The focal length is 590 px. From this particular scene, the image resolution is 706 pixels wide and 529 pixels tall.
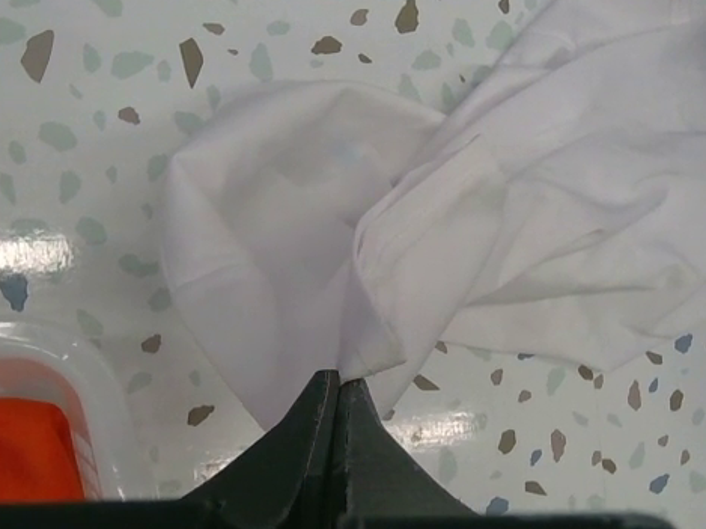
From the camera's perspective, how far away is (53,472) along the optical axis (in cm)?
23.3

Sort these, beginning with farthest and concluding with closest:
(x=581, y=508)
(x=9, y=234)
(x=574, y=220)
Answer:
(x=581, y=508) → (x=574, y=220) → (x=9, y=234)

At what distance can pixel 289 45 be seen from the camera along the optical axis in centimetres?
34.3

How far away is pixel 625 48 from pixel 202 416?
35.1 centimetres

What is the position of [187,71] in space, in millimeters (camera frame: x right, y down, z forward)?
(-89, -104, 323)

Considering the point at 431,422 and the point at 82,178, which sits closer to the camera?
the point at 82,178

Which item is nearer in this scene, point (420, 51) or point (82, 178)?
point (82, 178)

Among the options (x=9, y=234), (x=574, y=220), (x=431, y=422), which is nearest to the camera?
(x=9, y=234)

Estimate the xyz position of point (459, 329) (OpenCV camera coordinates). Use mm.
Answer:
(65, 40, 356)

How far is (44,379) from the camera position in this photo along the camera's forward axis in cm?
23.2

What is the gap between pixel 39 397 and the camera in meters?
0.25

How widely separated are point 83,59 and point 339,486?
29.7 centimetres

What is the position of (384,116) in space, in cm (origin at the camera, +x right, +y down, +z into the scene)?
(1.8, -8.1, 32.5)

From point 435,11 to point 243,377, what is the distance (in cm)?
27.8

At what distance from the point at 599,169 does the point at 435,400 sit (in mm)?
169

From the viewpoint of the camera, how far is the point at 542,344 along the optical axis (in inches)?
14.53

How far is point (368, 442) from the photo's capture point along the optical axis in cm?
9.6

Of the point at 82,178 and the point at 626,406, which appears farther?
the point at 626,406

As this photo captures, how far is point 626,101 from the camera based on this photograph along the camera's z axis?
1.241ft

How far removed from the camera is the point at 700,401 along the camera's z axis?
1.384 ft

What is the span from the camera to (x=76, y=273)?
297mm

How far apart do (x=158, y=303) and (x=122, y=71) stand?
0.12 meters

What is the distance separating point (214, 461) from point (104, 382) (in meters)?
0.12
